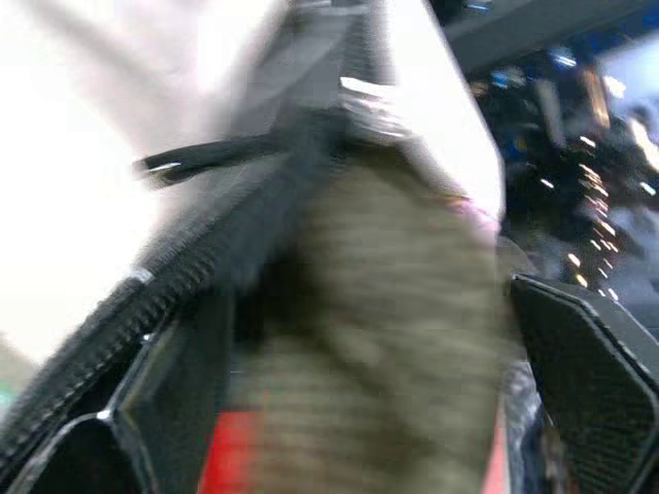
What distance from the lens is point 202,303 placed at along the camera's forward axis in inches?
2.68

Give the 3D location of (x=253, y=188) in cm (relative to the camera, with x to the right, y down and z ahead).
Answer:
(-1.3, -1.1, 7.4)

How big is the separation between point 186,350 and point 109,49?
175 millimetres

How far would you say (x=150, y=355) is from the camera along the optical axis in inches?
2.37

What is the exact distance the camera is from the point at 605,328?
0.220 ft

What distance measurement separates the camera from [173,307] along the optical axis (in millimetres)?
65

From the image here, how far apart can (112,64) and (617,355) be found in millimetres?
211

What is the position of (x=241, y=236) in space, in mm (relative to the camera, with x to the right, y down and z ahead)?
(-15, -2, 72)

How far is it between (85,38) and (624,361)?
0.216 metres

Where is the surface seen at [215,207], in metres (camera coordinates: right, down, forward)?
(-0.019, -0.007, 0.070)

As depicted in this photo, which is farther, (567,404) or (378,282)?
(378,282)

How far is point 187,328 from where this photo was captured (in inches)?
2.56

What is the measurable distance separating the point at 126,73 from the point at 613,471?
21.8 cm

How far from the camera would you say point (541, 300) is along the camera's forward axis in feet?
0.275

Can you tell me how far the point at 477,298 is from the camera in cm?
9.7

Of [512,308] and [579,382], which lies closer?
[579,382]

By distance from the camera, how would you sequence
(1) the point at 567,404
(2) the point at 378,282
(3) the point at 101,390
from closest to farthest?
(3) the point at 101,390
(1) the point at 567,404
(2) the point at 378,282

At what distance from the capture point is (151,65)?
0.197 m

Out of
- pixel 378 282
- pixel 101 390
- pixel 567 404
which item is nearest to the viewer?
pixel 101 390

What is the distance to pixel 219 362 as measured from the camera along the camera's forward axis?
78 mm

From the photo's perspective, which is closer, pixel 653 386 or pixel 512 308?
pixel 653 386
